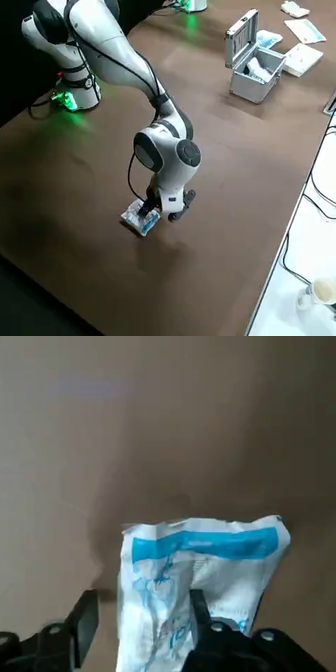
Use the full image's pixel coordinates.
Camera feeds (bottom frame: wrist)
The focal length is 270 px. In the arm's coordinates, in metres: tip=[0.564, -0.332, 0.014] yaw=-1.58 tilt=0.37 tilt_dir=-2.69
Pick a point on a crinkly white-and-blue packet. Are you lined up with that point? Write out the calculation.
Crinkly white-and-blue packet: at (196, 580)
Where the gripper would land: (144, 600)
Offset right in the image ≈ 0.026 m
Offset up in the image ≈ 0.019 m
Image right, in the arm's axes = (cos(yaw), sin(yaw)) = (cos(-1.58), sin(-1.58)) = (-0.009, -1.000)
Image up, in the arm's axes = (-sin(yaw), cos(yaw)) = (1.000, -0.009)
Move = offset right * image right + offset up * image up = 0.026 * (-0.009, -1.000) + 0.019 * (1.000, -0.009) = (0.019, -0.026) m
Goal = tip + move = (0.564, -0.332) + (0.019, -0.026) = (0.583, -0.358) m
Length of the move = sqrt(0.019^2 + (-0.026)^2) = 0.032 m
Lined up (within 0.02 m)? 0.032 >= 0.02, so no
